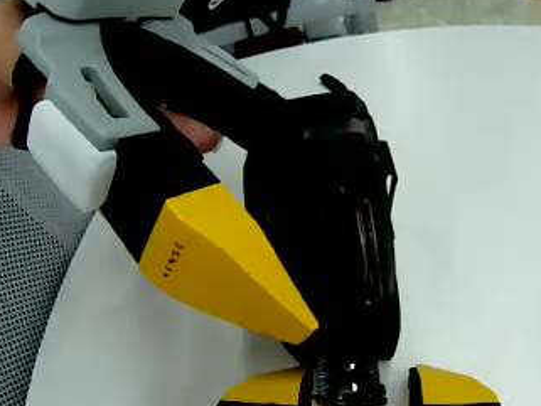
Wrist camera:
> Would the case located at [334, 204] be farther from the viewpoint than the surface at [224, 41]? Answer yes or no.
no
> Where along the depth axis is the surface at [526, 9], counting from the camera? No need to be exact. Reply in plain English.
Somewhere near 228 centimetres.
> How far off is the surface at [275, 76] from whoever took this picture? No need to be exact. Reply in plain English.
The surface at [275, 76] sits about 37 centimetres away.
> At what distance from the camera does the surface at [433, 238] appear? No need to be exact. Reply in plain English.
The surface at [433, 238] sits about 16 centimetres away.
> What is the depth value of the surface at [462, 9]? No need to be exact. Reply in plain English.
Estimated at 246 centimetres.
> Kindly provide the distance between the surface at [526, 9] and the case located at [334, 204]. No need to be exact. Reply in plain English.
My estimate is 359 centimetres.
